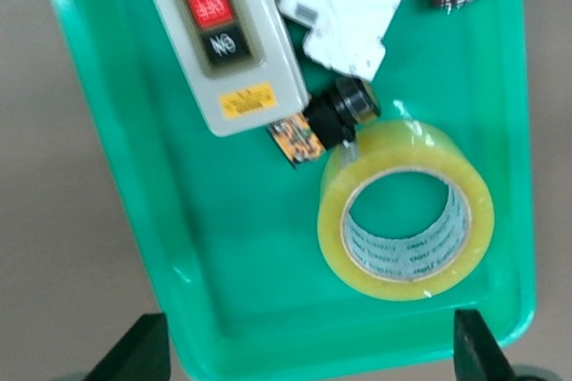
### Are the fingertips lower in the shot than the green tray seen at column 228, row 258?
Yes.

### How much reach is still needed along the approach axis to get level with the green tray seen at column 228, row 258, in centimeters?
Roughly 19.1 cm.

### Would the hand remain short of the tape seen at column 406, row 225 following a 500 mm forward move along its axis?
No.

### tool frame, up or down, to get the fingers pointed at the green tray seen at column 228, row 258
Down.

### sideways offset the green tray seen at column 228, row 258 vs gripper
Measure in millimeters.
76 mm left.

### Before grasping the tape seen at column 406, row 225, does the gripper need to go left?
No.

